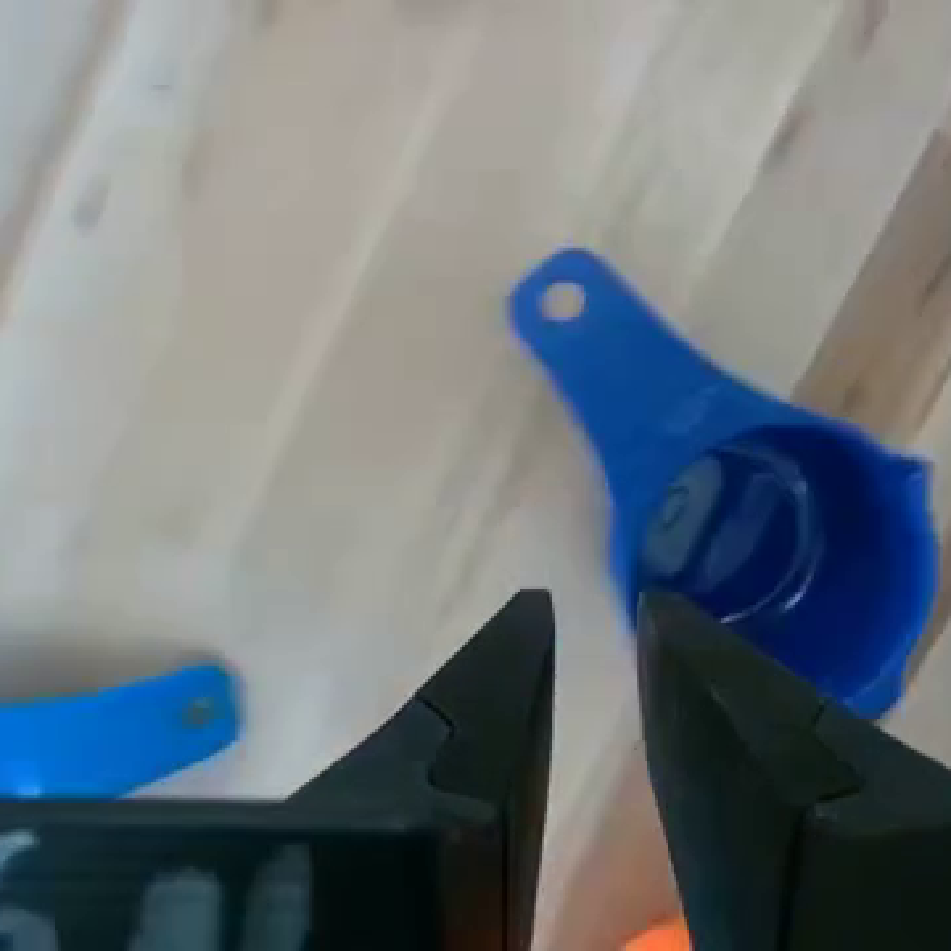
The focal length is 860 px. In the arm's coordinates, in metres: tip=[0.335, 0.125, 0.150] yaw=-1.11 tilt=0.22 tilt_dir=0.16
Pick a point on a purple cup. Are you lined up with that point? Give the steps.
Purple cup: at (772, 540)
Spot straight below the gripper: (526, 476)
Offset right in the picture ~ 0.079 m
Offset up in the picture ~ -0.021 m
Picture right, in the arm's axes = (cos(yaw), sin(yaw)) = (cos(-1.11), sin(-1.11)) = (0.445, -0.896)
Picture up, in the arm's axes = (-sin(yaw), cos(yaw)) = (0.896, 0.445)
Move = offset right * picture right + offset up * picture up = 0.079 * (0.445, -0.896) + (-0.021) * (0.896, 0.445) = (0.016, -0.080) m
Goal = tip + move = (0.335, 0.125) + (0.016, -0.080) = (0.351, 0.045) m
Length of the move = sqrt(0.016**2 + (-0.080)**2) = 0.082 m
Lined up (within 0.02 m)? 0.082 >= 0.02, so no
